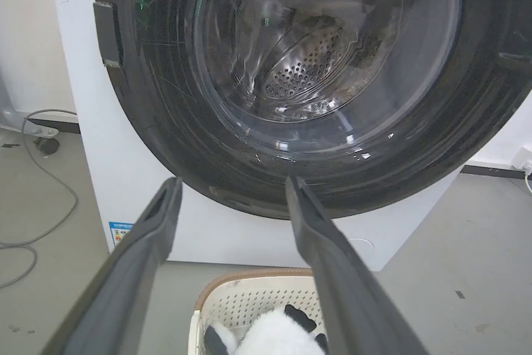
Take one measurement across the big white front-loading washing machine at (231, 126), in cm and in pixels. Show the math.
Physical span ≈ 56.1 cm
Edges: (80, 126), (500, 126)
Span in the image = 500 - 80 = 420 px
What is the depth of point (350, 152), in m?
0.41
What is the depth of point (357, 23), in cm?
34.9
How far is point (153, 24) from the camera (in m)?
0.28
